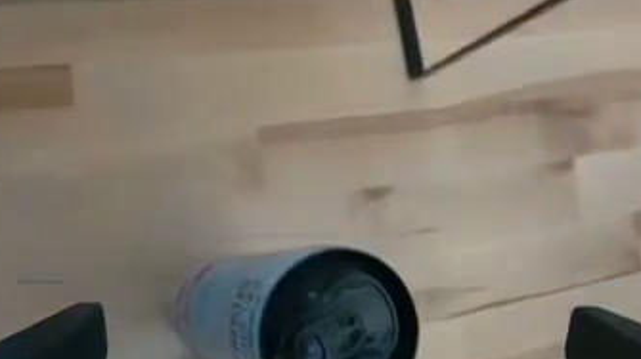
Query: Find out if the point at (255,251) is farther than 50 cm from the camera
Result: no
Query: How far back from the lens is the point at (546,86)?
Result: 44.1 cm
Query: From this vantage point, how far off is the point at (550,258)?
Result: 42.2 cm
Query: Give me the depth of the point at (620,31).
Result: 47.5 cm
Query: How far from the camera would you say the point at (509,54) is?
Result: 43.3 cm
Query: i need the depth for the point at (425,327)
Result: 38.1 cm
